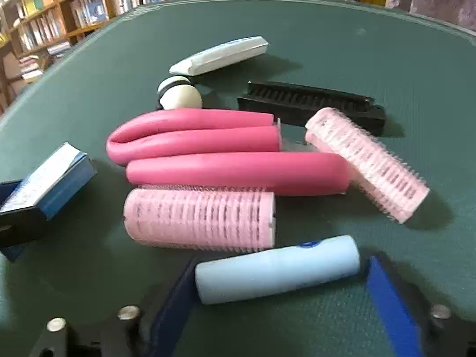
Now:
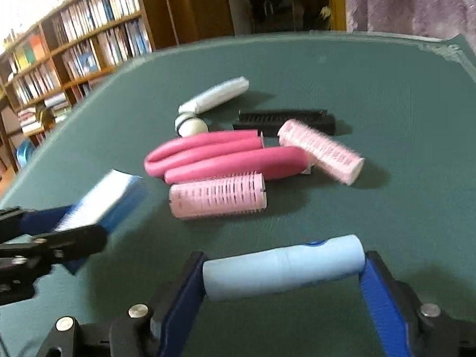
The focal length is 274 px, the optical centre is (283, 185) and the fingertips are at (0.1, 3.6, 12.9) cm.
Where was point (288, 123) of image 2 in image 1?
[323, 113]
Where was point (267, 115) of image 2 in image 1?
[289, 92]
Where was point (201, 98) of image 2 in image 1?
[200, 56]
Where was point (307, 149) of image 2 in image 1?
[350, 159]
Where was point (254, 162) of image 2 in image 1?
[266, 172]
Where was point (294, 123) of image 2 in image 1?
[331, 114]
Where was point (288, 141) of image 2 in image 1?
[321, 140]
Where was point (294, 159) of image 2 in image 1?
[330, 174]
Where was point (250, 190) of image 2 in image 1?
[251, 223]
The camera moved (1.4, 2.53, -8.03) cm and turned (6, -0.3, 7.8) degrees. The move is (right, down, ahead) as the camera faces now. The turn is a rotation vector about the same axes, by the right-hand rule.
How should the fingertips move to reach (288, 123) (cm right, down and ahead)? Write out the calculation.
Match in image 1: (323, 113)
Lens distortion: small
Corrected for the turn = (323, 113) rotated by (-6, 0.3, -7.8) degrees = (316, 138)
Parallax in x = 316 - 288 = 28 px
Pixels from centre = 316 - 283 = 33 px
Depth = (focal length · move right - pixels from centre · move ahead) / parallax = (274 · 1.4 - 33 · (-8.03)) / 28 = (383.6 - (-264.99)) / 28 = 648.59 / 28 = 23.2 cm
Right of the camera = (x - centre x) · depth / focal length = (288 - 283) · 23.2 / 274 = 0.4 cm
Down from the camera = (y - centre y) · depth / focal length = (123 - 185) · 23.2 / 274 = -5.2 cm
From the fingertips = (right, down, depth) - fingertips = (0.4, -5.2, 23.2) - (0.1, 3.6, 12.9) = (0.3, -8.8, 10.3) cm
Is that point where the fingertips would close? no
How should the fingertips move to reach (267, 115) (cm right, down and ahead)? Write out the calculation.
Match in image 1: (289, 92)
Lens distortion: small
Corrected for the turn = (289, 92) rotated by (-6, 0.3, -7.8) degrees = (280, 123)
Parallax in x = 280 - 267 = 13 px
Pixels from centre = 280 - 283 = -3 px
Depth = (focal length · move right - pixels from centre · move ahead) / parallax = (274 · 1.4 - (-3) · (-8.03)) / 13 = (383.6 - 24.09) / 13 = 359.51 / 13 = 27.7 cm
Right of the camera ≈ -1.7 cm
Down from the camera ≈ -7.3 cm
From the fingertips = (right, down, depth) - fingertips = (-1.7, -7.3, 27.7) - (0.1, 3.6, 12.9) = (-1.8, -10.9, 14.8) cm
Is that point where the fingertips would close? no
